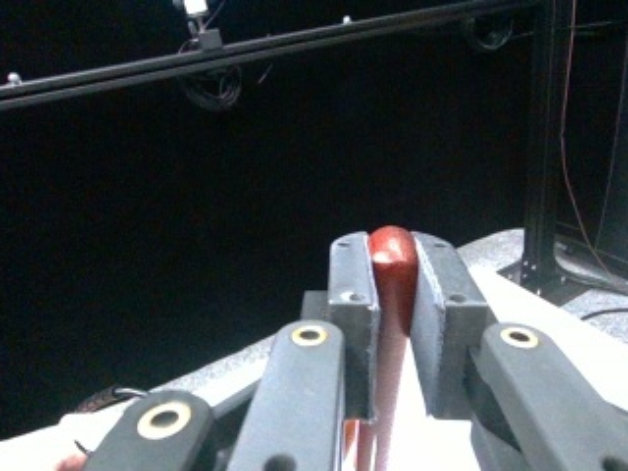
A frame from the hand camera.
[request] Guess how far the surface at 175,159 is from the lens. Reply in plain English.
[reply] Roughly 96.4 cm from the viewpoint.
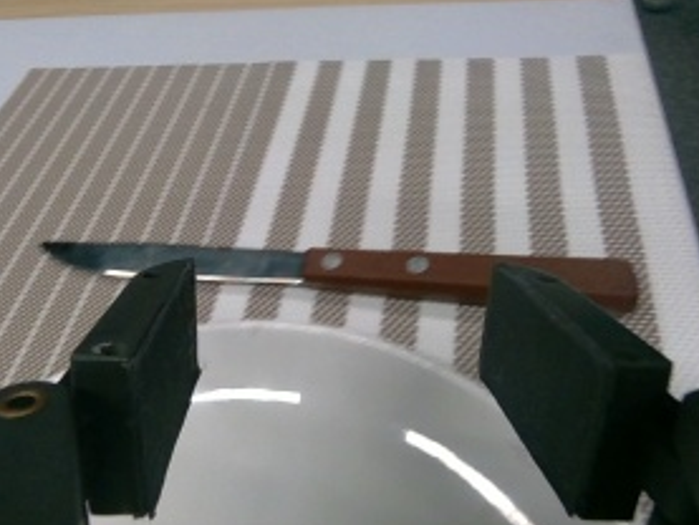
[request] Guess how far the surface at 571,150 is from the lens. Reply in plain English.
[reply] Roughly 21.6 cm from the viewpoint.
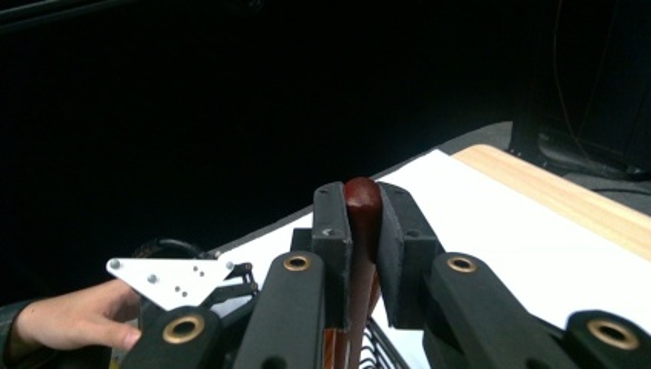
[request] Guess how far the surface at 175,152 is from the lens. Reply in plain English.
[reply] Roughly 92.9 cm from the viewpoint.
